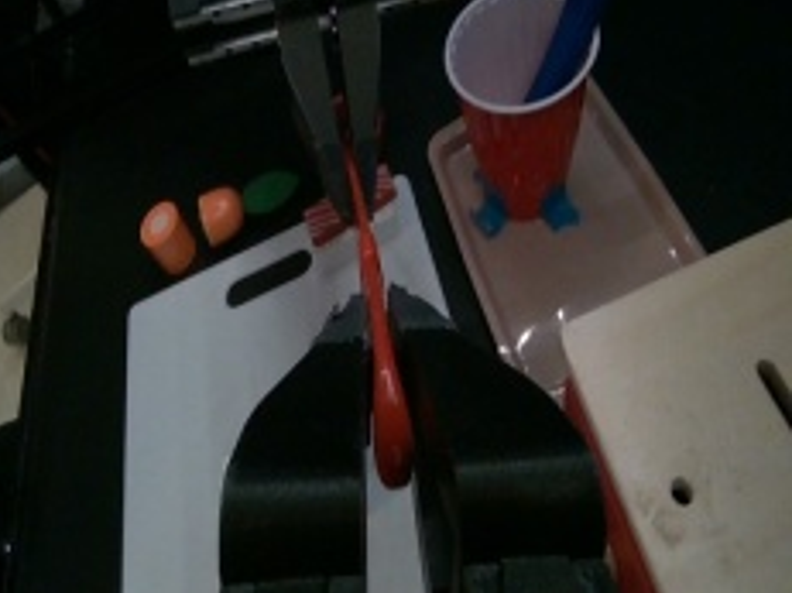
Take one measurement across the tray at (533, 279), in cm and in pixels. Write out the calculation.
True size ≈ 15.4 cm
Opposite edges: (474, 281), (651, 169)
Apparent size = √((651 − 474)² + (281 − 169)²) = 209 px
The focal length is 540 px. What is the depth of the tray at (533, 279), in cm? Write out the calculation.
Distance = focal length × true size / apparent size = 540 × 15.4 / 209 = 39.8 cm
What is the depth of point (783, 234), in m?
0.26
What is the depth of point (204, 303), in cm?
48.8
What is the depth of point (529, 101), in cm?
39.4
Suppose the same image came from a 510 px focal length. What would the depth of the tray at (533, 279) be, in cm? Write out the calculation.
Distance = focal length × true size / apparent size = 510 × 15.4 / 209 = 37.6 cm
